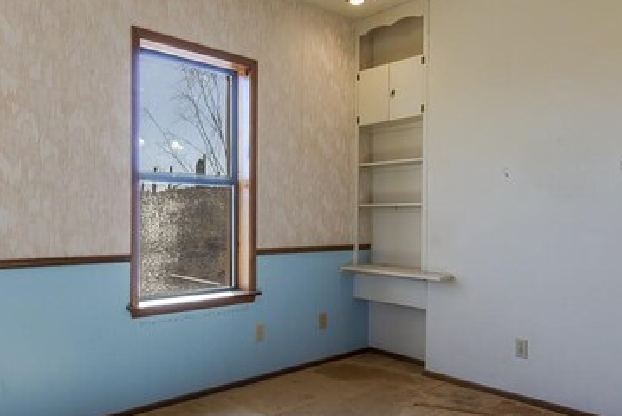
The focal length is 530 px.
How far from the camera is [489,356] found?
3.53 metres

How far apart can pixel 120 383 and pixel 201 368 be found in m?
0.55

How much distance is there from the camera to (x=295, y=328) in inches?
158

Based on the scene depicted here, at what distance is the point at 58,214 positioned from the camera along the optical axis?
2.83m

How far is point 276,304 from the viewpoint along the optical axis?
3.88m

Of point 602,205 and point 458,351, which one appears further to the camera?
point 458,351

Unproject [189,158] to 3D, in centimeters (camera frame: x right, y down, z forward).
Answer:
(-80, -32, 353)

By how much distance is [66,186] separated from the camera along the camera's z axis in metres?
2.86

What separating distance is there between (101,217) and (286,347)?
66.7 inches

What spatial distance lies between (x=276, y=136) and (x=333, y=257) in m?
1.08

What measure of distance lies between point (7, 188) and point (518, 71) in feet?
9.97

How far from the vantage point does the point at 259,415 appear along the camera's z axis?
10.2 ft

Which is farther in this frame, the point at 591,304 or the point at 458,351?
the point at 458,351

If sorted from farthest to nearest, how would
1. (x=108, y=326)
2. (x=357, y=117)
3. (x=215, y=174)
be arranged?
(x=357, y=117), (x=215, y=174), (x=108, y=326)

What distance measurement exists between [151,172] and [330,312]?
5.99ft

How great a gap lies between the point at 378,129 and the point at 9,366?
3.19 m

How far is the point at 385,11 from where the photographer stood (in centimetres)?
427

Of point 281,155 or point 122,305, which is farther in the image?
point 281,155

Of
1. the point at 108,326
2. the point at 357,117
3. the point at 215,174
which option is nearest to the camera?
the point at 108,326

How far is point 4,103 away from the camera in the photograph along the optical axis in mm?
2668

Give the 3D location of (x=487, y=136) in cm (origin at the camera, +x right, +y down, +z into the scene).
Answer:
(118, -47, 359)

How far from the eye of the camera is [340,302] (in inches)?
171

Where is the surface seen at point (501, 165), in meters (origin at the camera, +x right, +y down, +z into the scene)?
(1.25, -0.27, 3.52)
